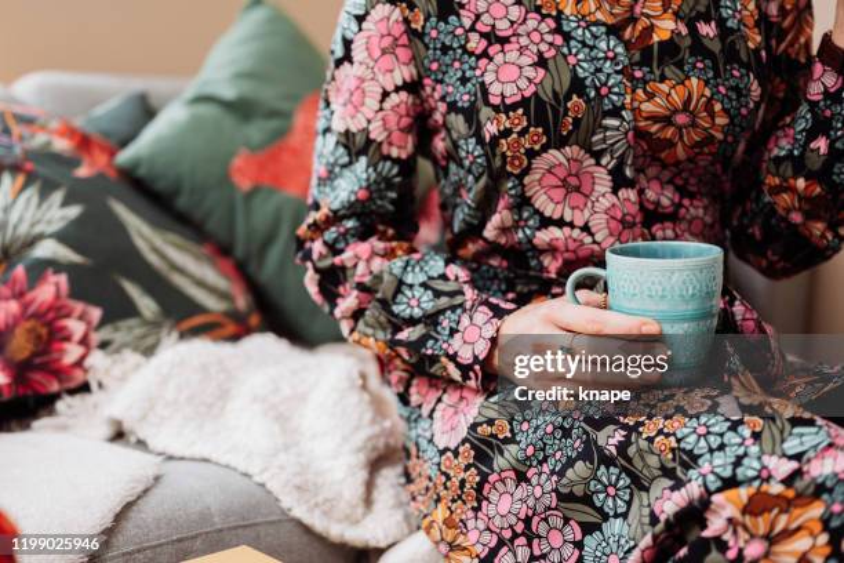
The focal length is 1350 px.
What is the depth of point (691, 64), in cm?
107.5
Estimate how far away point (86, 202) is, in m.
1.400
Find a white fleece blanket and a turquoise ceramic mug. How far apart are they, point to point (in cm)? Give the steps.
White fleece blanket: pixel (265, 425), depth ≈ 123.4 cm
Turquoise ceramic mug: pixel (665, 291), depth ≈ 92.8 cm
Difference in the image plane ≈ 33.5 cm
Depth difference = 123.4 − 92.8 = 30.6 cm
Straight-line distance = √(difference in the image plane² + depth difference²) = √(33.5² + 30.6²) = 45.4 cm
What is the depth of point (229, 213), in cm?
153.3
